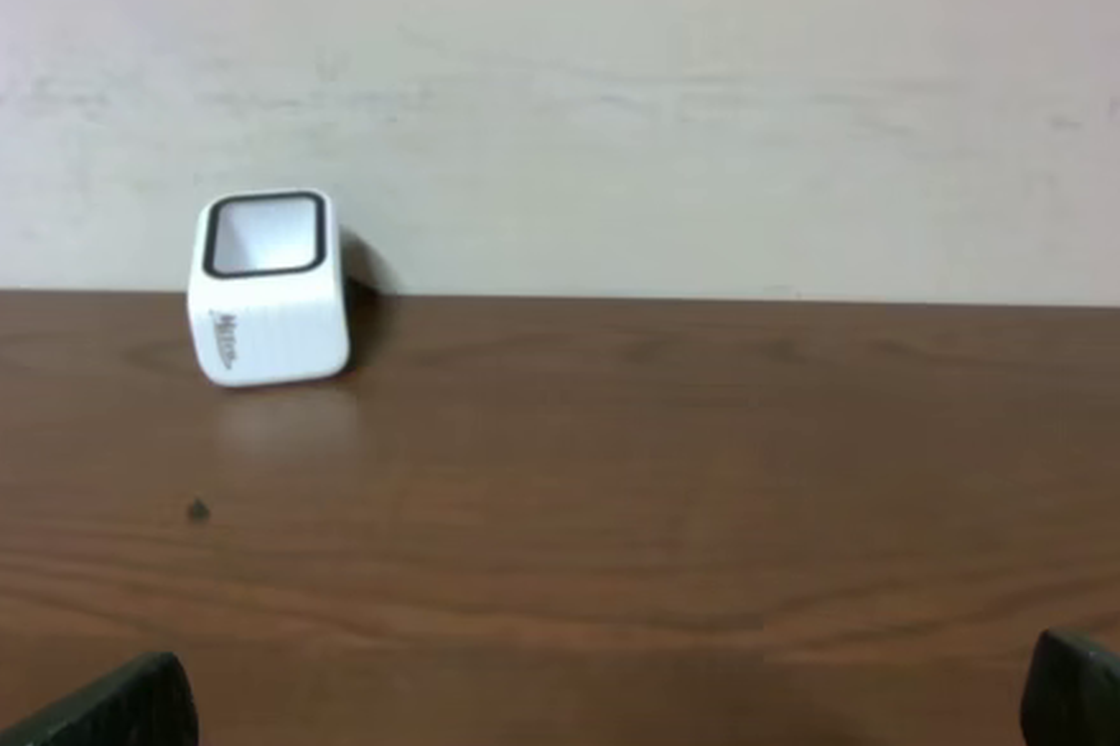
Does the white barcode scanner have a width larger than 6 centimetres?
Yep
Let me know the depth of the white barcode scanner. A rough figure will do. Write numbers in words.
Forty-seven centimetres
